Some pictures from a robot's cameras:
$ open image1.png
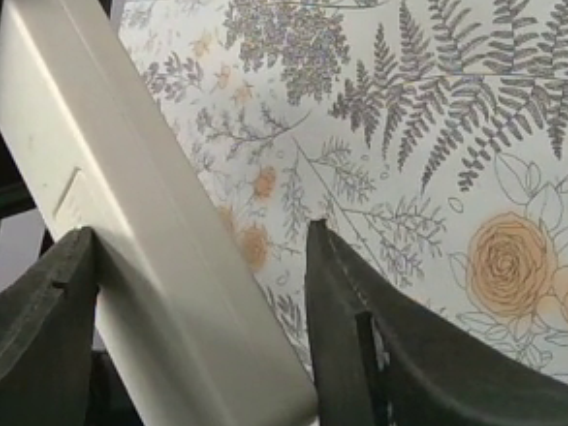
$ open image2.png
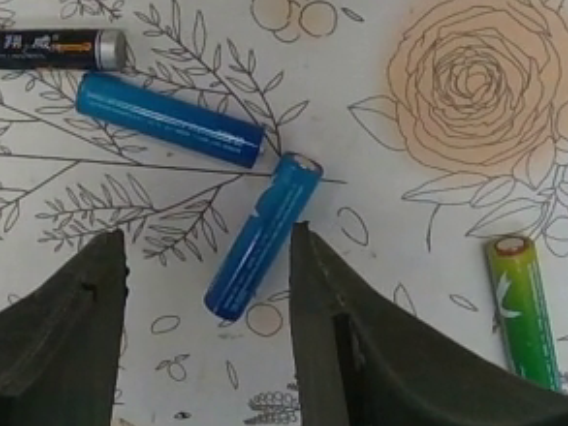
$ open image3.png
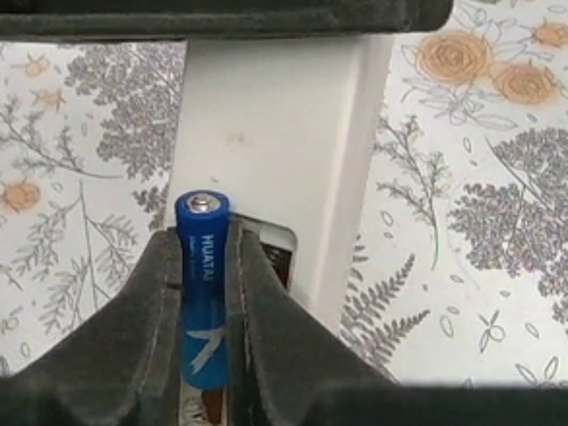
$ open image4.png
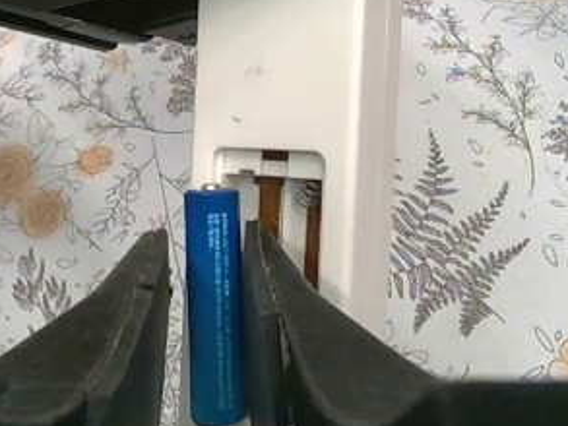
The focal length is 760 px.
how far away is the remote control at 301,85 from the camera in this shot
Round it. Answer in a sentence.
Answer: From the viewpoint of this photo, the remote control at 301,85 is 13 centimeters away.
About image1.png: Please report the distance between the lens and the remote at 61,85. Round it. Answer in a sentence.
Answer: The z-distance from the camera to the remote at 61,85 is 14 centimeters.
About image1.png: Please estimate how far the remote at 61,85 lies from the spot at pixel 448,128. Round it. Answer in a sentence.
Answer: The 3D distance between the remote at 61,85 and the spot at pixel 448,128 comes to 22 centimeters.
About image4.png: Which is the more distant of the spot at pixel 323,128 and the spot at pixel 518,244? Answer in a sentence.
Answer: In terms of distance to the camera, between the spot at pixel 323,128 and the spot at pixel 518,244 the larger belongs to the spot at pixel 518,244.
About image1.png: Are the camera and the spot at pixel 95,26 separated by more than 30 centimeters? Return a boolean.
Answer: False
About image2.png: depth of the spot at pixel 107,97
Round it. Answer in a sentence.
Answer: Relative to the camera, the spot at pixel 107,97 sits at a depth of 17 centimeters.
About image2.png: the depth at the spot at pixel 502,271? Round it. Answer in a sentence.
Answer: The spot at pixel 502,271 is at a depth of 18 centimeters.
